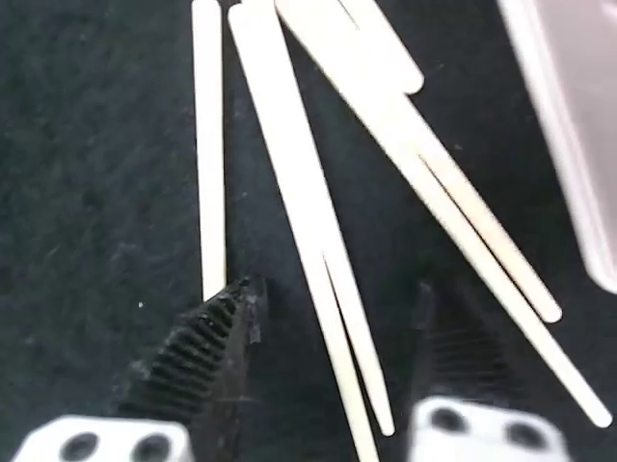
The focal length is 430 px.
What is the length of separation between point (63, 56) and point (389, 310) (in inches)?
3.97

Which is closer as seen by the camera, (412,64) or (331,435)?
(412,64)

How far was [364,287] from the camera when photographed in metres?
0.120

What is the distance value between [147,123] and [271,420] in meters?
0.091

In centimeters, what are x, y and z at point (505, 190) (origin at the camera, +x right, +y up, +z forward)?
(4.9, 1.1, 11.5)

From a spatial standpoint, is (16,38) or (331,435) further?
(331,435)

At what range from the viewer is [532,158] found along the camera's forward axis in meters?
0.113

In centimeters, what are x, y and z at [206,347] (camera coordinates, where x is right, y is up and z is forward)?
(-2.5, -2.6, 9.6)

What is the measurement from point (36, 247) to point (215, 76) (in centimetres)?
6.1

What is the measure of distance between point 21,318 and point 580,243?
0.151 meters

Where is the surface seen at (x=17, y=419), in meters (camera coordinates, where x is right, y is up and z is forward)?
(-0.084, -0.053, 0.121)

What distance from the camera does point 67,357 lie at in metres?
0.117

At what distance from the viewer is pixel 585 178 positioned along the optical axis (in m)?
0.115

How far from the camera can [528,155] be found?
0.113 m

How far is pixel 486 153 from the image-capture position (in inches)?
4.38

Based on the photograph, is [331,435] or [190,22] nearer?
[190,22]

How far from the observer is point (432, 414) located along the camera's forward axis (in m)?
0.077

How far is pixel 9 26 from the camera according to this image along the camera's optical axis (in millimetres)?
91

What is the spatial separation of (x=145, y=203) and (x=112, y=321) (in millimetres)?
34

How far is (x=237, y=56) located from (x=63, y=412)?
10.8 cm

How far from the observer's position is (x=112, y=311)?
114mm
